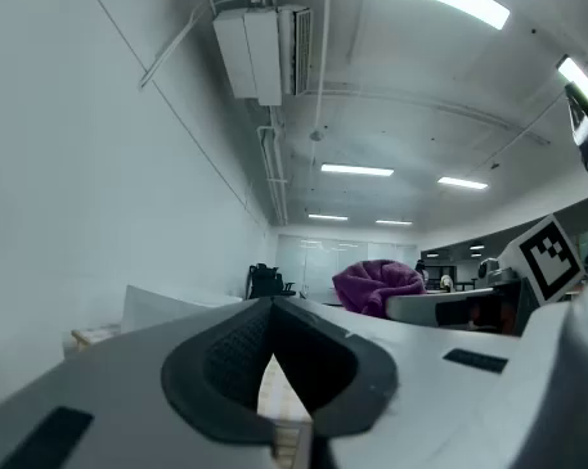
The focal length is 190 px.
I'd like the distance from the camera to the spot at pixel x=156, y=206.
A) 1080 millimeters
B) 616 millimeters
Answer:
A
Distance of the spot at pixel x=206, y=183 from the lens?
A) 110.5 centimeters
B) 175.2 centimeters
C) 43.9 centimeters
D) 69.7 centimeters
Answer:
B
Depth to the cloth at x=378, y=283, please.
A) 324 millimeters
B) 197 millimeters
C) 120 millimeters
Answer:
B
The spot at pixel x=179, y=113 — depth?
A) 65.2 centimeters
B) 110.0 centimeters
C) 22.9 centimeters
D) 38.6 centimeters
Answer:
B
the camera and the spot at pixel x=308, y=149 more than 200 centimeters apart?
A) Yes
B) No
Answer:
A
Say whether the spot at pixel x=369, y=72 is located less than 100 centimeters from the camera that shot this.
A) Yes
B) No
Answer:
B
